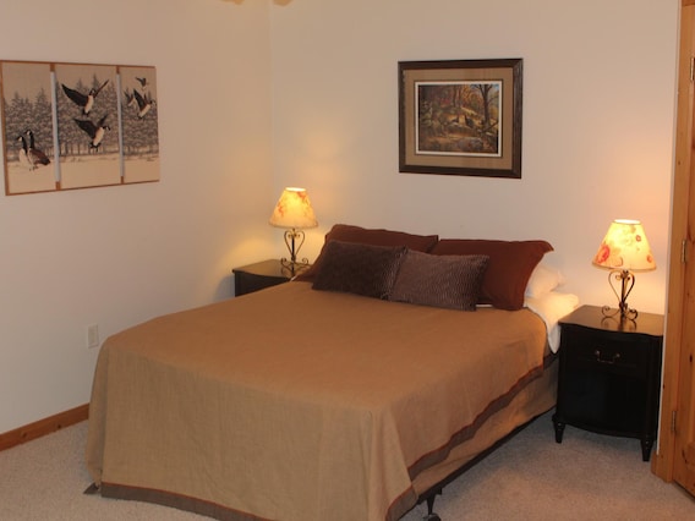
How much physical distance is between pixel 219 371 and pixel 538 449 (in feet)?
5.54

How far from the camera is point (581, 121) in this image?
453 cm

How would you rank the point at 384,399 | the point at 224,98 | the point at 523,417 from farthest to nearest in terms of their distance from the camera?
1. the point at 224,98
2. the point at 523,417
3. the point at 384,399

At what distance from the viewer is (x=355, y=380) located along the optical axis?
3326mm

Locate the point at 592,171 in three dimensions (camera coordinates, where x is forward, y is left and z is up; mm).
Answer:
(4535, -1273, 460)

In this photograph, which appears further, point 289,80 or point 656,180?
point 289,80

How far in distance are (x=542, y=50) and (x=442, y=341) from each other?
1754 mm

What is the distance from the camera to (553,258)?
4729 millimetres

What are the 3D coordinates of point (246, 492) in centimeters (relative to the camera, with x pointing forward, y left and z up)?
(340, 39, -90)

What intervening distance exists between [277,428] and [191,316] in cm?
110

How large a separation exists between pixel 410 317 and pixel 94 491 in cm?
164

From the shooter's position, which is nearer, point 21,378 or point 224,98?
point 21,378

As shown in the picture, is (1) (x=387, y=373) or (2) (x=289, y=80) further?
(2) (x=289, y=80)

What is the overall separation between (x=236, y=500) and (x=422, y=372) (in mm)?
893

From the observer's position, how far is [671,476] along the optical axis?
385 centimetres

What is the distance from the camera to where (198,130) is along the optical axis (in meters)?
5.19

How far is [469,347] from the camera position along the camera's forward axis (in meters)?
3.80

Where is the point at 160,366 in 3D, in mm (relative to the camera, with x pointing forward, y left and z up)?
(3648, 781, -443)

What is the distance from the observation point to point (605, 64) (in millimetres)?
4402

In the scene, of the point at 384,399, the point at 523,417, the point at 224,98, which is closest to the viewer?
the point at 384,399

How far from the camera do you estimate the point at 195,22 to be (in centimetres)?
507

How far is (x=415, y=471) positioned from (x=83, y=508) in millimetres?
1456

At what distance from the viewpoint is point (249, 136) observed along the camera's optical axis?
18.3 ft
